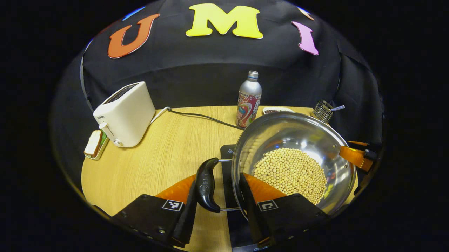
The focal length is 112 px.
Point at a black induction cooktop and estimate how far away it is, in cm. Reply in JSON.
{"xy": [227, 154], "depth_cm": 25.8}
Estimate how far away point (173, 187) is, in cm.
9.9
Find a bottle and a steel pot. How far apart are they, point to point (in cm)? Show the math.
Bottle: at (249, 101), depth ~ 27.0 cm
Steel pot: at (309, 140), depth ~ 20.2 cm
Offset across the image ~ 16.9 cm
Depth offset = 27.0 - 20.2 = 6.8 cm
Straight-line distance = sqrt(offset across the image**2 + depth offset**2) = sqrt(16.9**2 + 6.8**2) = 18.2 cm
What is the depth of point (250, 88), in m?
0.25
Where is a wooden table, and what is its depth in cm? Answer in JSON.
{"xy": [168, 154], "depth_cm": 25.5}
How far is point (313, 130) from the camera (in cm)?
19.1
